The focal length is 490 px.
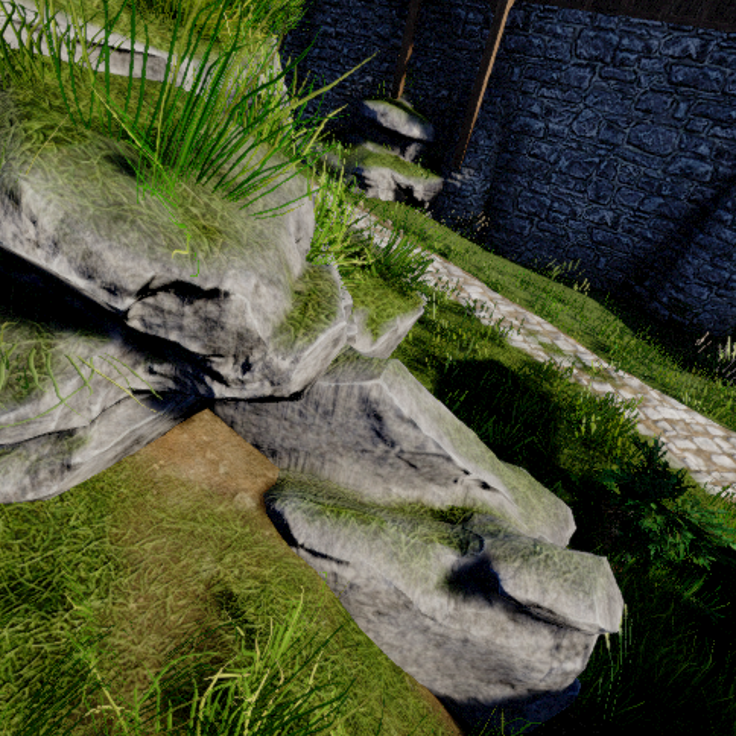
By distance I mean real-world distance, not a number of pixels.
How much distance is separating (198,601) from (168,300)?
128 centimetres

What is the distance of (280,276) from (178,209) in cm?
49

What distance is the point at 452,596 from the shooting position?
2.79 m

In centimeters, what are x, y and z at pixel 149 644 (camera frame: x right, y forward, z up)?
(-82, 183, -103)

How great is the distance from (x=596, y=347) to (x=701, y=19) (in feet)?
32.2

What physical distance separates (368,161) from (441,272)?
7996mm

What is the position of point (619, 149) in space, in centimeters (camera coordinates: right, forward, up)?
(793, 1587, 699)

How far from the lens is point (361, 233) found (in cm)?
543

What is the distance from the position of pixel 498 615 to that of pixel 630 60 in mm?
17354

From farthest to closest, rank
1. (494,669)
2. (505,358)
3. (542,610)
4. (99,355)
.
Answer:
(505,358) → (494,669) → (542,610) → (99,355)

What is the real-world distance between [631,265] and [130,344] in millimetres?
18613

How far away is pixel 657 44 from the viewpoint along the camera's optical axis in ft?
46.6

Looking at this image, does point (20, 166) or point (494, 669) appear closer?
point (20, 166)

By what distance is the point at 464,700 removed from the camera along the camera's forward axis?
3186mm

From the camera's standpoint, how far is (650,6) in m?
13.8

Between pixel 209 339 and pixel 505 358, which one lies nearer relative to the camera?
pixel 209 339

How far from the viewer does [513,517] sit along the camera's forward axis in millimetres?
3396

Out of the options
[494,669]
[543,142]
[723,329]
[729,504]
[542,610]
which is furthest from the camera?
[543,142]

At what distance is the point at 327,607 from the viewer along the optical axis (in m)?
2.57

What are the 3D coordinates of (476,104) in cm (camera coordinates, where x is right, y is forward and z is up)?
(358, 1613, 886)

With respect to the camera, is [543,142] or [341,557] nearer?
[341,557]

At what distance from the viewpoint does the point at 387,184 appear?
17321mm

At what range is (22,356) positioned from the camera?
1678 mm
